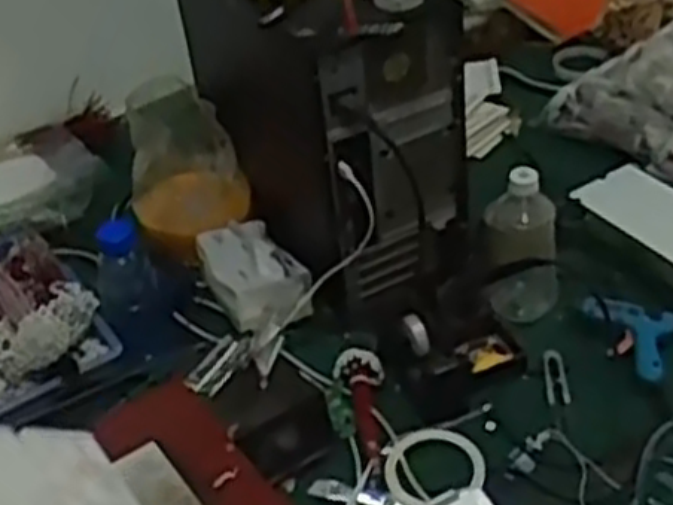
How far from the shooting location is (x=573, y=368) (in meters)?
1.132

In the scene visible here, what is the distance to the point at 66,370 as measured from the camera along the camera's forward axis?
113.0 cm

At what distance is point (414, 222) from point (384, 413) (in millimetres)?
204

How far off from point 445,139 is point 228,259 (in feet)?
0.937

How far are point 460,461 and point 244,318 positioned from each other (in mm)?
288

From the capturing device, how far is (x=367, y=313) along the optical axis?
4.078 ft

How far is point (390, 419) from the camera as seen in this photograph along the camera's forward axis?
1117mm

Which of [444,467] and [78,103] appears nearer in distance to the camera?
[444,467]

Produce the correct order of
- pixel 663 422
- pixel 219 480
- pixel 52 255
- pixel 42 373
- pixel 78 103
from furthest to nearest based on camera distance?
pixel 78 103 > pixel 52 255 > pixel 42 373 > pixel 663 422 > pixel 219 480

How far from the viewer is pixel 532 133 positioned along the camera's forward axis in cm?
145.5

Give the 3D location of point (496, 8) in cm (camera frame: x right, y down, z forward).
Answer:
(26.6, -40.6, 176.0)

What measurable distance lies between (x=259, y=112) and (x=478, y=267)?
0.319 meters

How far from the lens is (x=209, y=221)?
1.255 m

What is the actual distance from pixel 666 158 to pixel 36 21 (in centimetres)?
88.2

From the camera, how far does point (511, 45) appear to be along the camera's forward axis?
1.634 m

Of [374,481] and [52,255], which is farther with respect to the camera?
[52,255]

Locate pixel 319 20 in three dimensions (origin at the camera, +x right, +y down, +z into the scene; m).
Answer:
(-0.017, -0.228, 1.035)

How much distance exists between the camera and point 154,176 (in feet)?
4.121

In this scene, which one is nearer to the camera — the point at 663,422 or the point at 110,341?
the point at 663,422

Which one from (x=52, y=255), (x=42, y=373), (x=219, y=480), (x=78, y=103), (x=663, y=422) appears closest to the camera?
(x=219, y=480)

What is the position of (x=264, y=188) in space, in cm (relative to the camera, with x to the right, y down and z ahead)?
(-8.8, -7.8, 129.0)

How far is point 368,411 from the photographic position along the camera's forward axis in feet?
3.656

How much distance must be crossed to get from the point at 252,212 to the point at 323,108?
11.94 inches
